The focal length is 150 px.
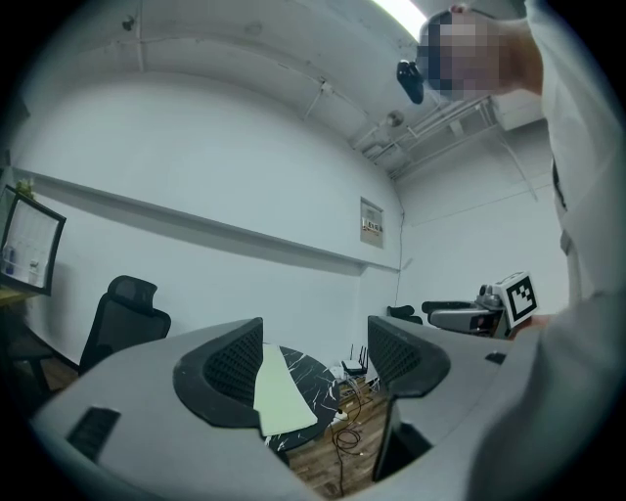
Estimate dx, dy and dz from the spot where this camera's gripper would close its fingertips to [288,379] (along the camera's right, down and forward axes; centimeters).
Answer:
(-12.9, 54.3, 42.5)

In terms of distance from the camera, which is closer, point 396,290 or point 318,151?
point 318,151

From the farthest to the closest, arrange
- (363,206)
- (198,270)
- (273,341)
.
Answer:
1. (363,206)
2. (273,341)
3. (198,270)

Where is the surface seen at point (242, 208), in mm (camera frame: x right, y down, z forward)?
(-506, -277, 952)

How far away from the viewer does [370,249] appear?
155.0 cm

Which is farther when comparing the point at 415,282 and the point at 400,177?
the point at 400,177

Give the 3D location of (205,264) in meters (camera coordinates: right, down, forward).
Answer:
(-0.773, 0.116, 0.908)

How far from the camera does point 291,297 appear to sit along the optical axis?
3.886 ft

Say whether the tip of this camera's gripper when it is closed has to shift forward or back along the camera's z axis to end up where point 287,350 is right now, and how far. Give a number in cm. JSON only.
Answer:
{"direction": "forward", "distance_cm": 72.9}

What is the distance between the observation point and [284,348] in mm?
868

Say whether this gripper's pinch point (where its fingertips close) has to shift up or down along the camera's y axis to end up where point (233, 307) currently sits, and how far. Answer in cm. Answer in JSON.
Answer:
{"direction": "down", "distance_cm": 38.0}

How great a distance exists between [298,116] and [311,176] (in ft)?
2.873

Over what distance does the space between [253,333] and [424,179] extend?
103.65 inches

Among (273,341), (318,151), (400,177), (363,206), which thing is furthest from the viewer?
(400,177)

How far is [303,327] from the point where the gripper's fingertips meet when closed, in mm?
1255

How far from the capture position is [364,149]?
1.847 m

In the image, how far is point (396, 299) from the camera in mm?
1738

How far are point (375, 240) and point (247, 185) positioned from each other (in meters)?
1.433

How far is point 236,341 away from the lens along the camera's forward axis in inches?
2.31

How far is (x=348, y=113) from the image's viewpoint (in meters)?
1.392

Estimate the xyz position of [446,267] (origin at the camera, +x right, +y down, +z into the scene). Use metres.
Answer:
(1.502, 0.220, 1.344)

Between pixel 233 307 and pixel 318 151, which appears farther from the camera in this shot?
pixel 318 151

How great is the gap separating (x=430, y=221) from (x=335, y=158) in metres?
1.452

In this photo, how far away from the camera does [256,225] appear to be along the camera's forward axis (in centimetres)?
98.8

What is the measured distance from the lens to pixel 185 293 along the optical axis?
2.647 ft

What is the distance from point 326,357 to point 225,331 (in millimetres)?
1561

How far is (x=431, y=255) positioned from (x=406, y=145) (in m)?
1.590
